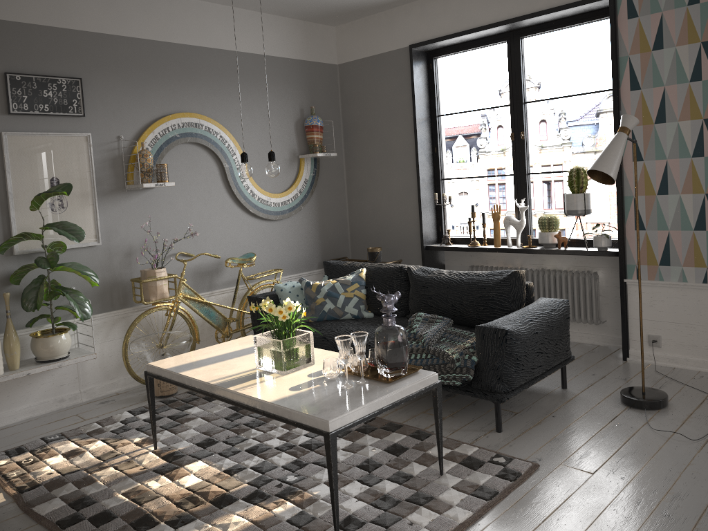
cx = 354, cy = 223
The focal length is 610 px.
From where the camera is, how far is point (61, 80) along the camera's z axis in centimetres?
422

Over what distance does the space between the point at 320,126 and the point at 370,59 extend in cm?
83

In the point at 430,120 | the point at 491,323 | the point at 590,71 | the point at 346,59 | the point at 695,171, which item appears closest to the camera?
the point at 491,323

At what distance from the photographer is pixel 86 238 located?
4.34m

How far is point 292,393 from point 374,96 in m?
3.80

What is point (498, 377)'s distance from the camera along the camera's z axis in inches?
131

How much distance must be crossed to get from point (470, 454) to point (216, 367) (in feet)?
4.48

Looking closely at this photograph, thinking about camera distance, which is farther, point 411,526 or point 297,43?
point 297,43

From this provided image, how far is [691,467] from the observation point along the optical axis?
2834 mm

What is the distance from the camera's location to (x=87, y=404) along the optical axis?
4276 mm

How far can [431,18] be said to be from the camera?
211 inches

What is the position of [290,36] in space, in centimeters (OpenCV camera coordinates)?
(-60, -175, 575)

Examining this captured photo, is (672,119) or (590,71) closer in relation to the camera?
(672,119)

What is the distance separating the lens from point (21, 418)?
13.2 feet

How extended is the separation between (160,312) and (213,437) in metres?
1.56

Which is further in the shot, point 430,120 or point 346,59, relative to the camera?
point 346,59

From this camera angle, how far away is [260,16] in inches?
216

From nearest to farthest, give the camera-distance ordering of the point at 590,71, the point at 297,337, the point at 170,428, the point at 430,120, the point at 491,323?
the point at 297,337
the point at 491,323
the point at 170,428
the point at 430,120
the point at 590,71

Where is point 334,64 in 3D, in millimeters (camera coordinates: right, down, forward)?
(-199, -1603, 6167)

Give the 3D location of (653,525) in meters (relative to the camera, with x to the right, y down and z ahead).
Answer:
(1.17, 1.18, 2.39)

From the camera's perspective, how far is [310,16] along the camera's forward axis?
18.9ft

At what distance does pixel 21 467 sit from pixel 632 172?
4.24 metres

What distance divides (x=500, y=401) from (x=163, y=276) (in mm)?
2563
